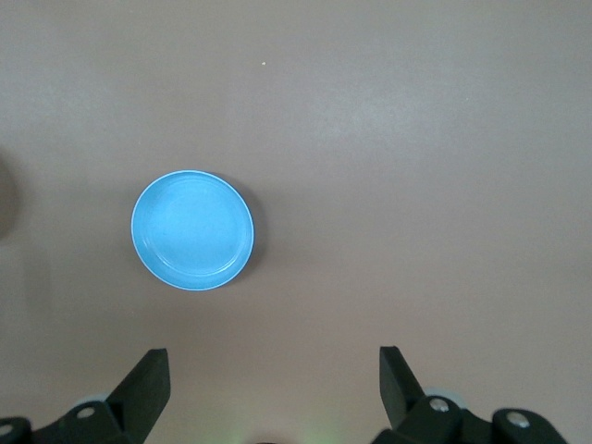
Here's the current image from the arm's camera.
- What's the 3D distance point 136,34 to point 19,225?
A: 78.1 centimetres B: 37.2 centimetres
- B
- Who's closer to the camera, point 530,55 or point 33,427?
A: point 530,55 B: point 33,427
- A
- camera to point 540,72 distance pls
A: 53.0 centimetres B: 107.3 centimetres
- A
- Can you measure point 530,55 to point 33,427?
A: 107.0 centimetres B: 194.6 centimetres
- A
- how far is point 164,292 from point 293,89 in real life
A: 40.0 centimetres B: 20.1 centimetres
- A
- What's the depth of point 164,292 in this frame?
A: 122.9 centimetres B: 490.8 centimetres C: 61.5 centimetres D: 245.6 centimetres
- C
